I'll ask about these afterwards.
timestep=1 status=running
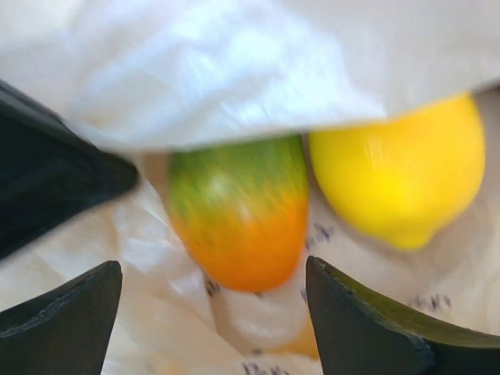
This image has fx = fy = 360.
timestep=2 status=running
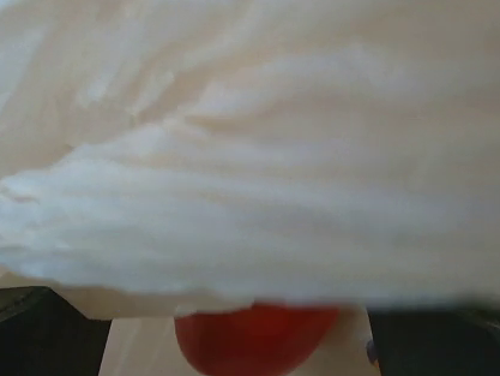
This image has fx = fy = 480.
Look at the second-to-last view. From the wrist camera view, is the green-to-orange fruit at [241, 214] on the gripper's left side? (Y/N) N.
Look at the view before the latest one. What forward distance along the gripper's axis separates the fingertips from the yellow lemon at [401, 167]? ~2.2 cm.
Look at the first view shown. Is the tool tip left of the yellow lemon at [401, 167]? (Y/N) Y.
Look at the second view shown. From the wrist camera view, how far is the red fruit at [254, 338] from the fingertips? ~3.0 cm.
